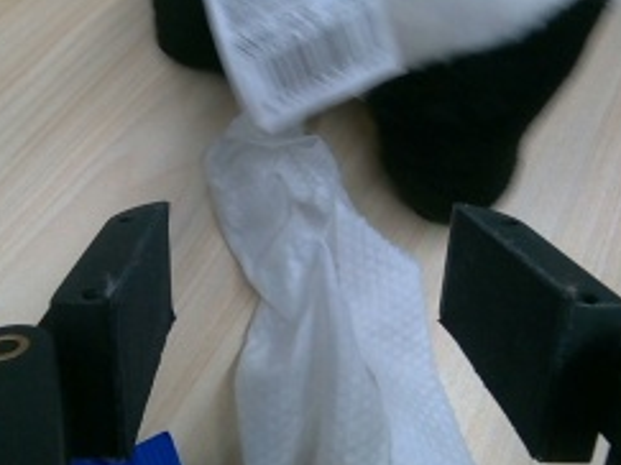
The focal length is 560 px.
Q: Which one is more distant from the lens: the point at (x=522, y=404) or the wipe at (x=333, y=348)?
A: The wipe at (x=333, y=348).
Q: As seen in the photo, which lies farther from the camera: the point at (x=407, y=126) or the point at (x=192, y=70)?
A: The point at (x=192, y=70).
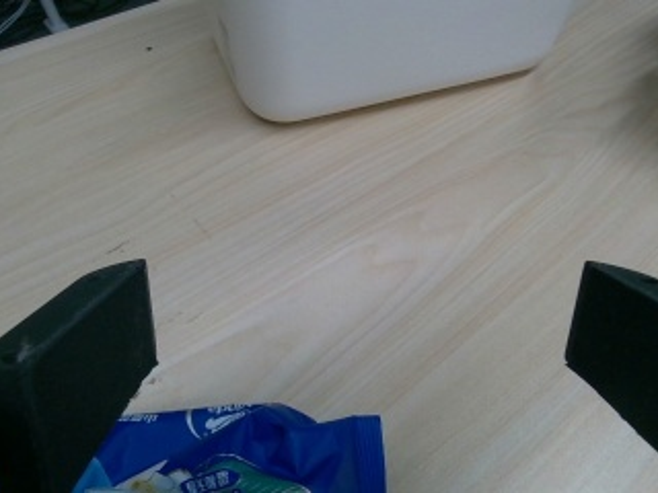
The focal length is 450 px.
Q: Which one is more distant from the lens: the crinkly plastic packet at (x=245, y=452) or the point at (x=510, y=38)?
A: The point at (x=510, y=38).
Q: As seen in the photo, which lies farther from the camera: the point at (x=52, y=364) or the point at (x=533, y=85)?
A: The point at (x=533, y=85).
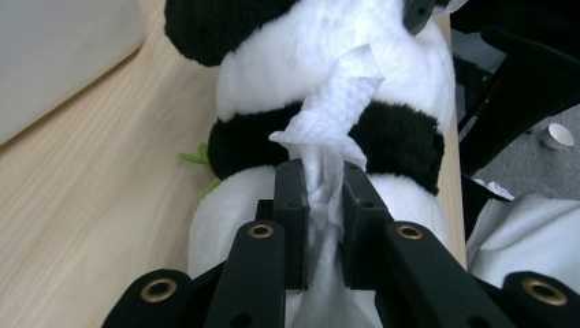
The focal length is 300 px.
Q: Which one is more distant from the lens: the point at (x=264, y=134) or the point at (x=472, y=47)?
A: The point at (x=472, y=47).
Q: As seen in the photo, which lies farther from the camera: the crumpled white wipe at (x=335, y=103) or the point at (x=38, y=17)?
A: The point at (x=38, y=17).
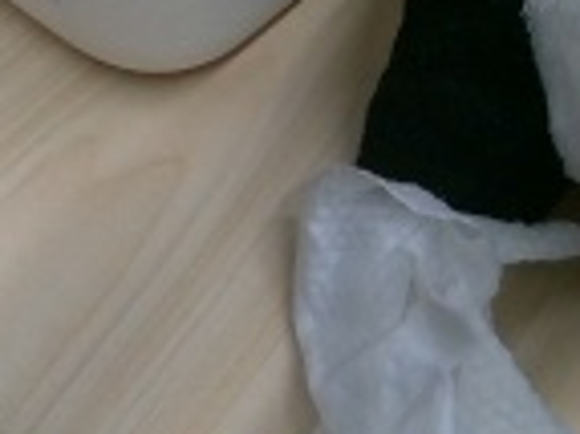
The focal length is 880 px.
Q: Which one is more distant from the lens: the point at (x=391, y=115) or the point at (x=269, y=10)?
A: The point at (x=269, y=10).
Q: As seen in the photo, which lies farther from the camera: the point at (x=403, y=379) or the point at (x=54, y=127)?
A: The point at (x=54, y=127).
